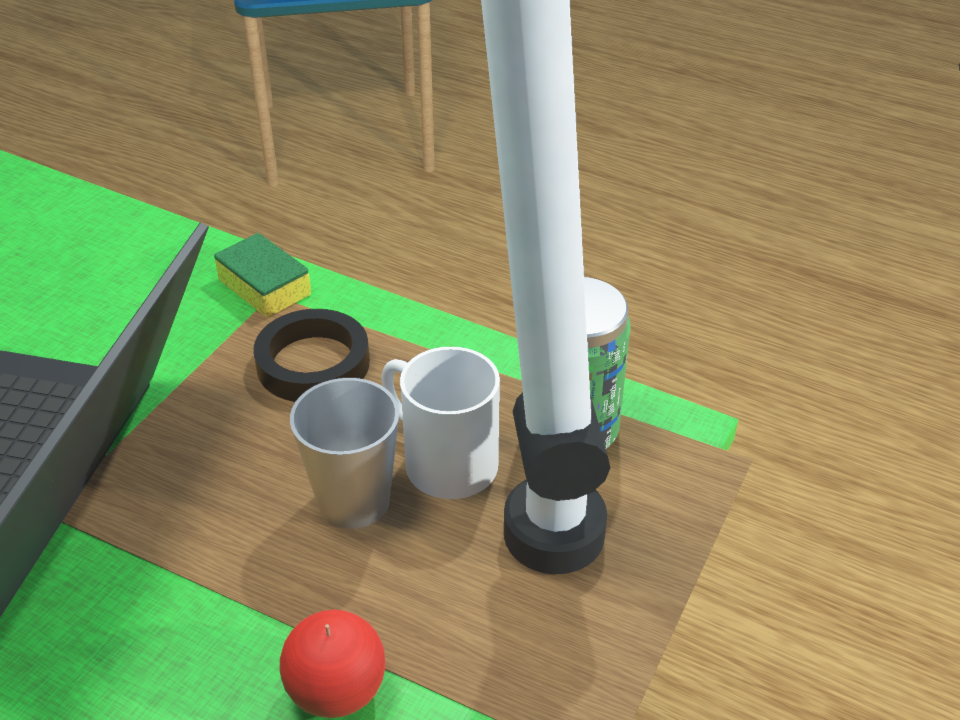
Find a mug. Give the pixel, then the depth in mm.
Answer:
(448, 438), 915 mm

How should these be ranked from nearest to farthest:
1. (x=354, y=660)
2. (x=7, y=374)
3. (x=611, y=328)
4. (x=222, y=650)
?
1. (x=354, y=660)
2. (x=222, y=650)
3. (x=611, y=328)
4. (x=7, y=374)

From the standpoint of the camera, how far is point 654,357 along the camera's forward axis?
92.05 inches

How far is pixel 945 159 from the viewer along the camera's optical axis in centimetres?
288.9

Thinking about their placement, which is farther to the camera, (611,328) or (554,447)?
(611,328)

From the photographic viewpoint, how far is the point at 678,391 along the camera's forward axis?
2264 millimetres

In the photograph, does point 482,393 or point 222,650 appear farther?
point 482,393

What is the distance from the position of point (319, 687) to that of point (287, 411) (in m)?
0.33

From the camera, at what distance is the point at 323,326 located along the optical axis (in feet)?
3.63

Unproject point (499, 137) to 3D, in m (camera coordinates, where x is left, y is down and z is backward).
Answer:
(-0.011, -0.129, -0.673)

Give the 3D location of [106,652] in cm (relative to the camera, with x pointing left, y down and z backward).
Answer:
(27.4, 21.4, -85.3)

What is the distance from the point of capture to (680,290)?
8.200 ft

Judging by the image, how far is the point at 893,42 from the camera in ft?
11.01

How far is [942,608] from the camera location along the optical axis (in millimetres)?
1882

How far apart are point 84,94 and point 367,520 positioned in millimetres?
2550

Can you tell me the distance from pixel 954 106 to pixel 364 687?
2.81 meters

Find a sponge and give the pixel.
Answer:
[263,274]

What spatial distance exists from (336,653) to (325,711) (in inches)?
1.63

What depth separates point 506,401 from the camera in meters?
1.05
